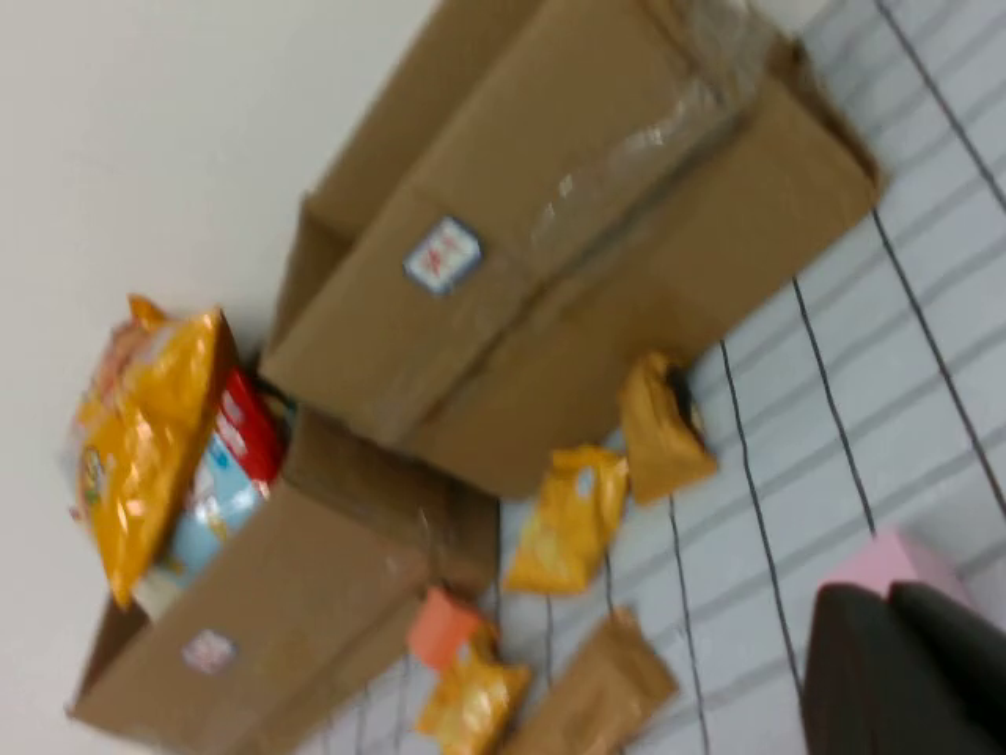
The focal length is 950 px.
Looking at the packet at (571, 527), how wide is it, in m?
Just about 0.046 m.
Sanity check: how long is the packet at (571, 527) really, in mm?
Approximately 84 mm.
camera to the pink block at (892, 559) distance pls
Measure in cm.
It's 32.8 cm away.
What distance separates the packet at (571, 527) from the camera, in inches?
20.1 in.
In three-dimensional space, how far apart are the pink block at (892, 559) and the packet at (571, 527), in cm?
Somewhere around 20.7 cm.
